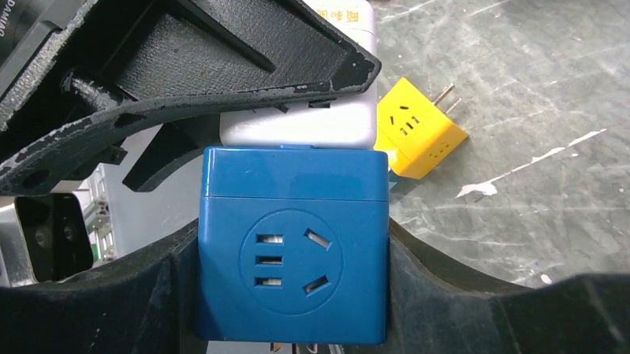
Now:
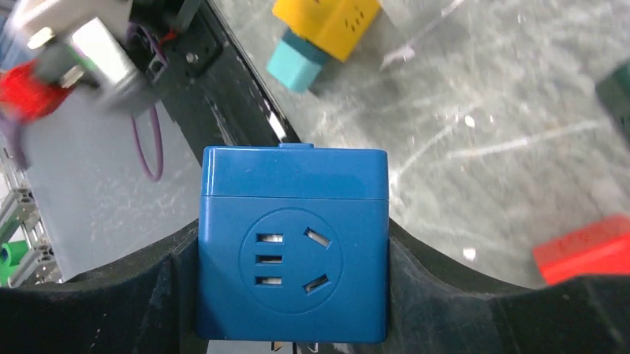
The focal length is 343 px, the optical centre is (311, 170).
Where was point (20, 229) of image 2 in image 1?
[93, 233]
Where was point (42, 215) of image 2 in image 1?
[113, 229]
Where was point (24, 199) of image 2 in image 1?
[102, 211]
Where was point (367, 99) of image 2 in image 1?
[439, 223]
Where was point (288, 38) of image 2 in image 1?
hidden
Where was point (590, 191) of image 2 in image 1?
out of view
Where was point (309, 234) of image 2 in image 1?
moved
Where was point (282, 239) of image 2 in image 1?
moved
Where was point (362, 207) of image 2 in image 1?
moved
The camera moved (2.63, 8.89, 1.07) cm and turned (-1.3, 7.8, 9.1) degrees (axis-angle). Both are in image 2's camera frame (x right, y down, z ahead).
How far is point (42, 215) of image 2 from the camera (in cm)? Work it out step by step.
Match in image 1: (113, 229)
Lens distortion: small
With the camera's turn undone = (113, 229) rotated by (1.3, -7.8, -9.1) degrees = (59, 263)
Parallax in y = 263 − 215 = 48 px
Pixels from centre = 263 − 170 = 93 px
Depth = (focal length × move down − pixels from centre × move ahead) ÷ parallax = (343 × 8.89 − 93 × 1.07) ÷ 48 = (3049.27 − 99.51) ÷ 48 = 2949.76 ÷ 48 = 61.5 cm
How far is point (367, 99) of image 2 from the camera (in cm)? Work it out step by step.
Match in image 1: (439, 223)
Lens distortion: small
With the camera's turn undone = (439, 223) rotated by (1.3, -7.8, -9.1) degrees = (394, 197)
Parallax in y = 197 − 99 = 98 px
Pixels from centre = 197 − 170 = 27 px
Depth = (focal length × move down − pixels from centre × move ahead) ÷ parallax = (343 × 8.89 − 27 × 1.07) ÷ 98 = (3049.27 − 28.89) ÷ 98 = 3020.38 ÷ 98 = 30.8 cm
